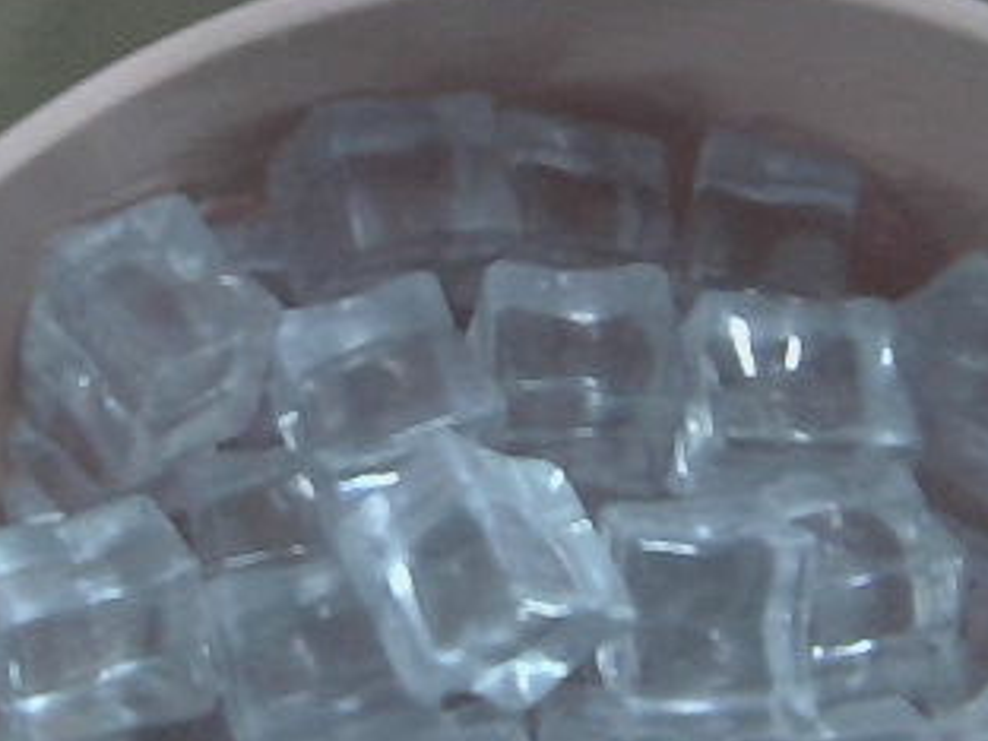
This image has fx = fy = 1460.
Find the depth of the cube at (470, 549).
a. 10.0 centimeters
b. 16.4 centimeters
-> b. 16.4 centimeters
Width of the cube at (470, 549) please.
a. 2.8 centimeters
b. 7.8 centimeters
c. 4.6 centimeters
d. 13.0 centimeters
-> a. 2.8 centimeters
